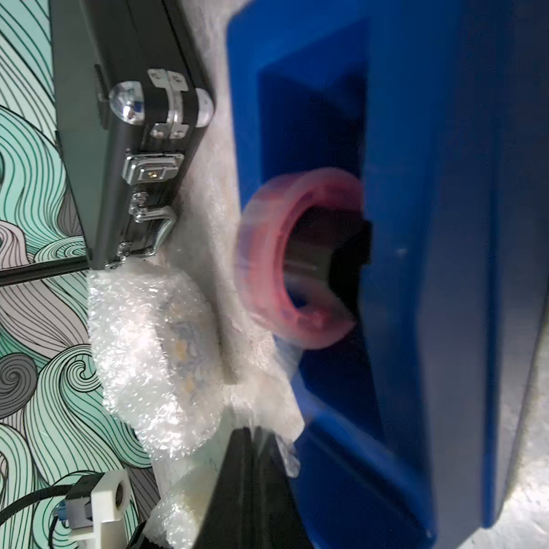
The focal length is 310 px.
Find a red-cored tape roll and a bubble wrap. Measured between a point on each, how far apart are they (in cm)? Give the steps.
Red-cored tape roll: pixel (314, 325), depth ~ 7.3 cm
Bubble wrap: pixel (150, 315), depth ~ 21.9 cm
Difference in the image plane ~ 8.6 cm
Depth difference = 21.9 - 7.3 = 14.6 cm
Distance = sqrt(difference in the image plane**2 + depth difference**2) = sqrt(8.6**2 + 14.6**2) = 16.9 cm
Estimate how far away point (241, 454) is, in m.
0.081
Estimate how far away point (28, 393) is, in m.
0.705
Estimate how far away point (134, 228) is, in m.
0.307
